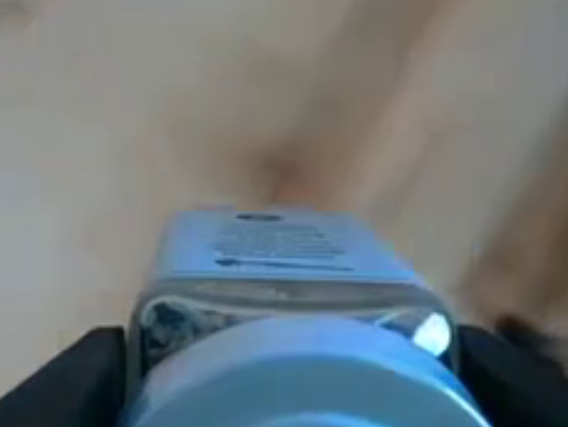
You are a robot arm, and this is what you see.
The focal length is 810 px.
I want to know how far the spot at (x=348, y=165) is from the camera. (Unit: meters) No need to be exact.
around 0.27 meters

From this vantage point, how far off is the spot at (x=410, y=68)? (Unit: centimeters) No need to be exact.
around 27 centimeters

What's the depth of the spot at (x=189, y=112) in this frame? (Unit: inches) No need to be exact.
around 10 inches

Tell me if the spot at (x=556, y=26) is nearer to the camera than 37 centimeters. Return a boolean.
true

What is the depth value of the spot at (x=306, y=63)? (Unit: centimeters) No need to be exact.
around 26 centimeters

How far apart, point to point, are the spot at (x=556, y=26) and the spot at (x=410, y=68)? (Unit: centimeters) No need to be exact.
around 5 centimeters

